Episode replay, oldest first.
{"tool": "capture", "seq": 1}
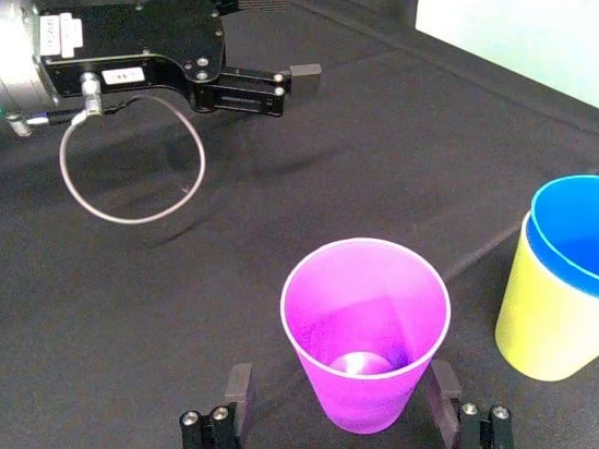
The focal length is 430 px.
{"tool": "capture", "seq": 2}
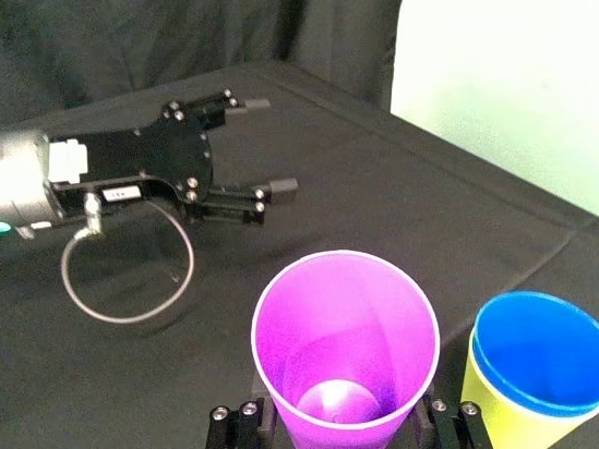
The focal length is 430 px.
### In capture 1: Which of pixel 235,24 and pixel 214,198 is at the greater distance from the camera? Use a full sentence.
From the camera's viewpoint, the farther of pixel 235,24 and pixel 214,198 is pixel 235,24.

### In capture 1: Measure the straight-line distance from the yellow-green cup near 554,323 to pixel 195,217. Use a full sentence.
The straight-line distance between the yellow-green cup near 554,323 and pixel 195,217 is 23.9 centimetres.

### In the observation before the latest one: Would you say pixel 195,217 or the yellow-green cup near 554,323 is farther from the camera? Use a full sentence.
As for pixel 195,217 and the yellow-green cup near 554,323, the farther away is pixel 195,217.

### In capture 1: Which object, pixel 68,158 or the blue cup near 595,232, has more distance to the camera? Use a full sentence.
For pixel 68,158 versus the blue cup near 595,232, the deeper object is pixel 68,158.

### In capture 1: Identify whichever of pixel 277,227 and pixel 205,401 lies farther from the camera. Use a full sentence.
Of the pair pixel 277,227 and pixel 205,401, the one farther out is pixel 277,227.

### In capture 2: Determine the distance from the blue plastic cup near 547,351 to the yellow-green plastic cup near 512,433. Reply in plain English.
Straight-line distance, the blue plastic cup near 547,351 to the yellow-green plastic cup near 512,433: 5.2 centimetres.

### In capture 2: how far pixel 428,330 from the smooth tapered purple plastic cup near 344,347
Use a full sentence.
The real-world distance between pixel 428,330 and the smooth tapered purple plastic cup near 344,347 is approximately 4.7 centimetres.

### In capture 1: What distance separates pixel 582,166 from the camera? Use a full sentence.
Pixel 582,166 has a depth from the camera of 33.5 centimetres.

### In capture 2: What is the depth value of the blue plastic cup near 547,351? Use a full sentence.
The estimated depth of the blue plastic cup near 547,351 from the camera is 22.6 centimetres.

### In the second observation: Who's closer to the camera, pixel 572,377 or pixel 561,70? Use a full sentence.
Comparing pixel 572,377 and pixel 561,70, the smaller distance from the camera belongs to pixel 572,377.

